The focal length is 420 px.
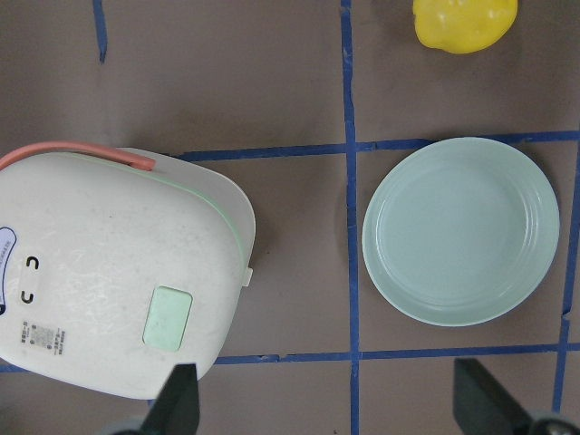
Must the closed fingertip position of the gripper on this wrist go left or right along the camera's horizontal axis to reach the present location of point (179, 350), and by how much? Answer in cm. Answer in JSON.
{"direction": "left", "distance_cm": 9.0}

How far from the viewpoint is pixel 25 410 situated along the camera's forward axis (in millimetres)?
513

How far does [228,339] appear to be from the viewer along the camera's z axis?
0.48 meters

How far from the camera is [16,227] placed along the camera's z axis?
0.27 meters

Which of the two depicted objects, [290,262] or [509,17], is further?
[290,262]

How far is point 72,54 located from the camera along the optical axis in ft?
1.39

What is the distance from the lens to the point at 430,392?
494 mm

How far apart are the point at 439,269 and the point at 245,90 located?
279 mm

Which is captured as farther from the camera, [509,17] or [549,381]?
[549,381]

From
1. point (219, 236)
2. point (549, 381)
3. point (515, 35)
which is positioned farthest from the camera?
point (549, 381)

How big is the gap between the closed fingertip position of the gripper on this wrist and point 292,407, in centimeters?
38.3

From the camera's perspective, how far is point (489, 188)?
435mm

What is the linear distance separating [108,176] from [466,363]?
0.24 meters

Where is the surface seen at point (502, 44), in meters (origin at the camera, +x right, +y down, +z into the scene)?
(0.204, -0.167, 0.411)

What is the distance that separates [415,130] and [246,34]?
19.6cm

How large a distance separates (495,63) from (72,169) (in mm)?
391

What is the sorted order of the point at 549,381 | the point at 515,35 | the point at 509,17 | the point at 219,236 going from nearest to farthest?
the point at 219,236, the point at 509,17, the point at 515,35, the point at 549,381

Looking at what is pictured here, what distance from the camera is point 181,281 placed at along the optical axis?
0.28 metres

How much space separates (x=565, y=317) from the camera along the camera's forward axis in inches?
18.53

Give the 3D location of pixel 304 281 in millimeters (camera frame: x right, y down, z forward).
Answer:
(10, 74, 467)

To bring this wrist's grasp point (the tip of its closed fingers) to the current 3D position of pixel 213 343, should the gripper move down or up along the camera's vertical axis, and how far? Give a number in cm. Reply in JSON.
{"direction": "down", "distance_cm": 3.0}

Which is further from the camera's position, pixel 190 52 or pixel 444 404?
pixel 444 404

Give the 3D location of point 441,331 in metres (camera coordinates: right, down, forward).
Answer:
(0.167, 0.133, 0.477)

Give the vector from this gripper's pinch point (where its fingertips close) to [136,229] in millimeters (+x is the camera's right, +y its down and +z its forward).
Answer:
(-114, -50, 111)

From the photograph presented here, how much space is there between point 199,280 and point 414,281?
0.26 m

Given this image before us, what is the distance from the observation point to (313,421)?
0.51 m

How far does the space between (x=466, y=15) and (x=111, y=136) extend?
14.23 inches
